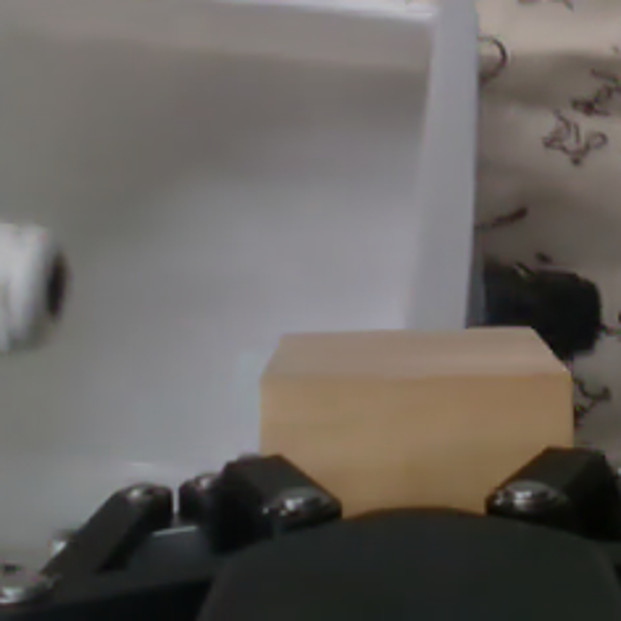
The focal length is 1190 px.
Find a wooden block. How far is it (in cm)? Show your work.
Pixel: (411, 414)
Edges: (261, 425), (571, 419)
Apparent size = sqrt((571 - 261)^2 + (425 - 419)^2) = 310 px
Physical size ≈ 3.9 cm
Depth = focal length * physical size / apparent size = 1190 * 3.9 / 310 = 15.0 cm
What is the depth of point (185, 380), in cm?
39.5
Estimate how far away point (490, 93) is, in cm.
40.7
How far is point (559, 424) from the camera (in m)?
0.151
